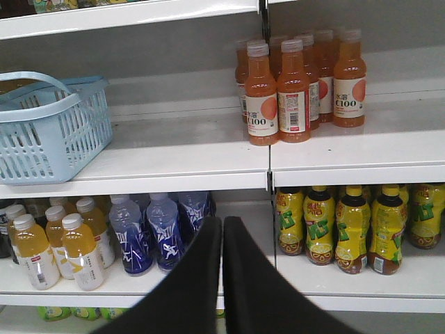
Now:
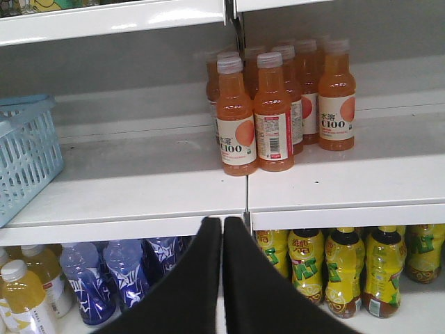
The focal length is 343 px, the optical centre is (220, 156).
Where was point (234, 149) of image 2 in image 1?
[259, 122]
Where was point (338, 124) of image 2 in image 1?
[350, 104]
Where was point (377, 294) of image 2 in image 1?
[380, 252]
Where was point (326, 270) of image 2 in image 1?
[336, 230]
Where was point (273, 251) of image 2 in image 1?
[290, 214]
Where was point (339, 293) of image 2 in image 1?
[347, 251]
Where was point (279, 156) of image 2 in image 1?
[297, 129]
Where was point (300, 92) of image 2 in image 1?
[317, 75]
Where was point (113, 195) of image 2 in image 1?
[157, 159]
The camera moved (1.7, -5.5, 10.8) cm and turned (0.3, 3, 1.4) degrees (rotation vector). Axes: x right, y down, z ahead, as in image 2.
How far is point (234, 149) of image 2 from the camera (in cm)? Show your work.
In image 1: (259, 122)
Lens distortion: small
Without the rotation = (259, 122) rotated by (-0.3, -3, -1.4) degrees = (240, 123)
Parallax in y = 123 - 149 = -26 px
Pixels from centre = 123 - 156 = -33 px
Depth = (focal length * move down - pixels from centre * move ahead) / parallax = (343 * (-5.5) - (-33) * 10.8) / (-26) = (-1886.5 - (-356.4)) / (-26) = -1530.1 / (-26) = 58.8 cm
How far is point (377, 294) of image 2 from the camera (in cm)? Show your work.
In image 1: (380, 252)
Lens distortion: small
Without the rotation = (380, 252) rotated by (-0.3, -3, -1.4) degrees = (361, 248)
Parallax in y = 248 - 294 = -46 px
Pixels from centre = 248 - 156 = 92 px
Depth = (focal length * move down - pixels from centre * move ahead) / parallax = (343 * (-5.5) - 92 * 10.8) / (-46) = (-1886.5 - 993.6) / (-46) = -2880.1 / (-46) = 62.6 cm
